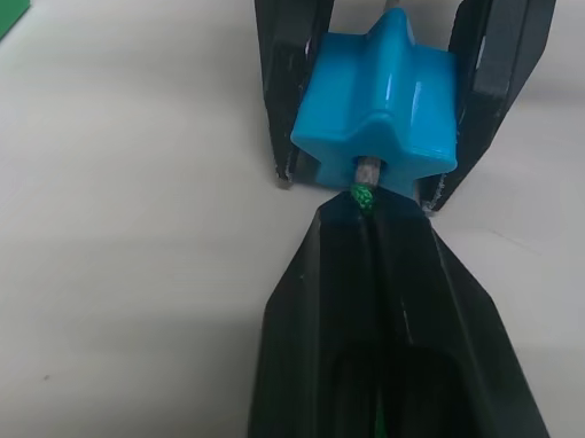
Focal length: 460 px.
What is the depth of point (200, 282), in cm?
9.5
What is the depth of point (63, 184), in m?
0.11
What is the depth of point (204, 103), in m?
0.12
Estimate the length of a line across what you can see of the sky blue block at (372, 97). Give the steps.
Real size ≈ 3.1 cm
Edges: (308, 88), (455, 109)
Size in pixels = √((455 − 308)² + (109 − 88)²) = 148 px
